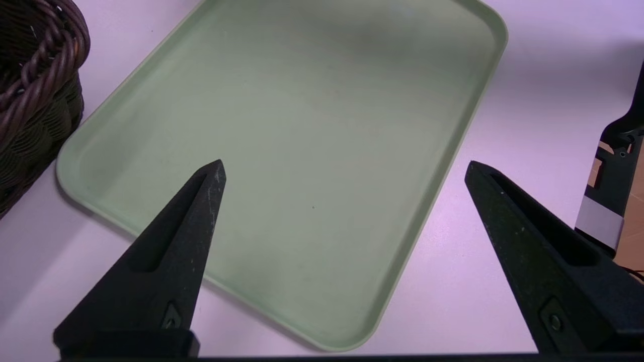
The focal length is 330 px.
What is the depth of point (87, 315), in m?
0.063
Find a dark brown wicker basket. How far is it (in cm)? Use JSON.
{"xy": [43, 26], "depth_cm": 18.5}
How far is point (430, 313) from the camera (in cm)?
26.6
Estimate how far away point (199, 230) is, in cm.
9.5
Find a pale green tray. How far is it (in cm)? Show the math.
Location: (316, 91)
Opposite edges: (169, 35), (435, 197)
Apparent span = √((435 − 169)² + (197 − 35)²) = 311 px
Physical span ≈ 27.6 cm
Distance from the camera = focal length × physical span / apparent span = 330 × 27.6 / 311 = 29.3 cm
